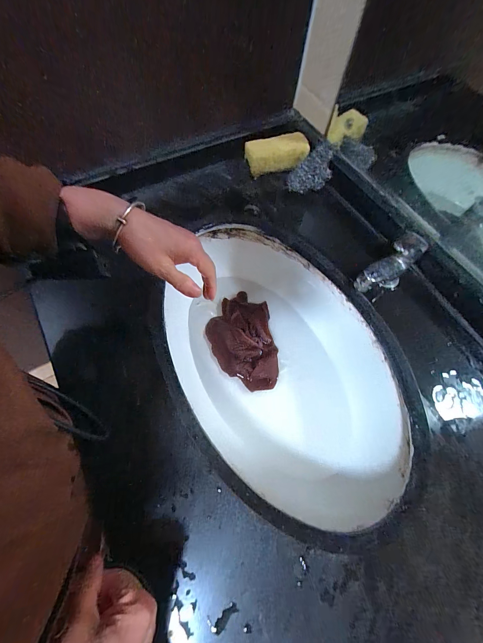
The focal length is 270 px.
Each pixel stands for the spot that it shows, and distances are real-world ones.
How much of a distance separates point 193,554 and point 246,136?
68.8cm

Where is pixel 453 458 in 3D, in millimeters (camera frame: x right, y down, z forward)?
(272, 176, 345)

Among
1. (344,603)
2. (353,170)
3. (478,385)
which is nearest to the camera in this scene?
(344,603)

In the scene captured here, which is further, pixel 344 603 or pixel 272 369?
pixel 272 369

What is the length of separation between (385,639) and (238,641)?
14.6 cm

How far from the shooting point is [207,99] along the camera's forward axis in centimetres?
43.6

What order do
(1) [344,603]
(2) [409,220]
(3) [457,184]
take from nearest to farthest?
1. (1) [344,603]
2. (2) [409,220]
3. (3) [457,184]

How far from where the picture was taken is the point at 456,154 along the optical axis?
62.5 centimetres

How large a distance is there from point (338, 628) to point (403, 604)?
7.3 centimetres

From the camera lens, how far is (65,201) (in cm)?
25.4

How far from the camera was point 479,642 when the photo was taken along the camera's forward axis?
0.268m

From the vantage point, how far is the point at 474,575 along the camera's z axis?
0.291 metres

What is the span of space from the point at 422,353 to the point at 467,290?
116 mm

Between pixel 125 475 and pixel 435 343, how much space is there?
1.539 feet

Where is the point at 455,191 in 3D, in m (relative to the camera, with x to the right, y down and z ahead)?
(0.549, -0.334, 0.689)

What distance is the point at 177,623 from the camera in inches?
10.59

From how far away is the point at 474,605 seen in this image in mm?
280

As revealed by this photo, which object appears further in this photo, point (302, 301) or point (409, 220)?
point (302, 301)

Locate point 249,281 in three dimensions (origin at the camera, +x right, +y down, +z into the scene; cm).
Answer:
(1.7, -8.8, 59.1)

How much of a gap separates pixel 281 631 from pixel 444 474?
0.253m

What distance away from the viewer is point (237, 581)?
286mm

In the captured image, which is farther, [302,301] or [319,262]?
[302,301]

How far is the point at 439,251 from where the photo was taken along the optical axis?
418 mm
